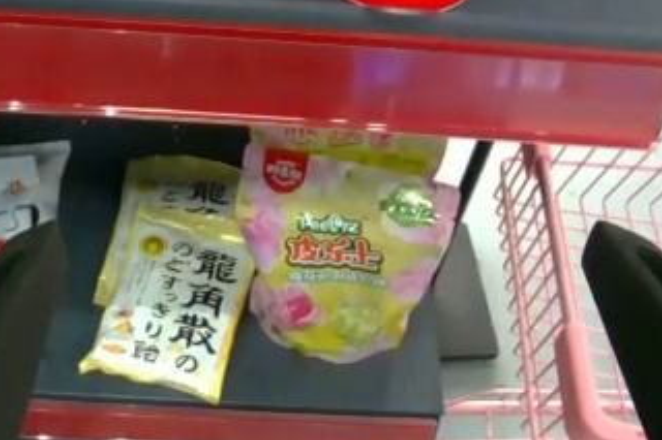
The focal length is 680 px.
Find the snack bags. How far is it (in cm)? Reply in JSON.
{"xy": [209, 279], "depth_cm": 64.8}
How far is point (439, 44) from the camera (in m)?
0.32
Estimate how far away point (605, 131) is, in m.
0.35
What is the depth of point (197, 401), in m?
0.59
